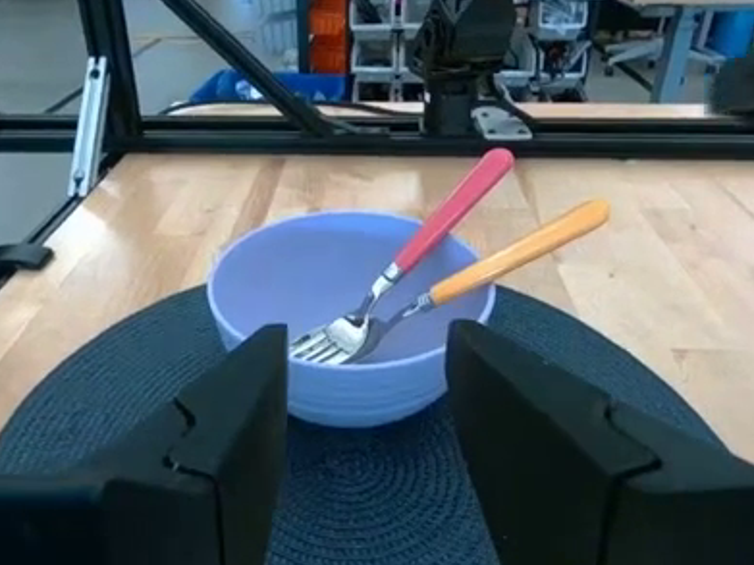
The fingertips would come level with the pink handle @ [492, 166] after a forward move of 0.253 m.
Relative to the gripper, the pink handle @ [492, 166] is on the right.
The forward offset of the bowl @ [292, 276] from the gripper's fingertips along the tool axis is 0.258 m.
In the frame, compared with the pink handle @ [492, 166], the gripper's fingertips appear lower.
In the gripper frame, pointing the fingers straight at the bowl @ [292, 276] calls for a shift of 0.019 m to the left and 0.101 m down.
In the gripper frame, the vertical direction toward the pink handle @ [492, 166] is down.
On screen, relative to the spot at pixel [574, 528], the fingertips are higher.
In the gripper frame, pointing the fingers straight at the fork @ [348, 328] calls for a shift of 0.013 m to the right and 0.118 m down.
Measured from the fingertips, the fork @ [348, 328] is 0.253 m away.
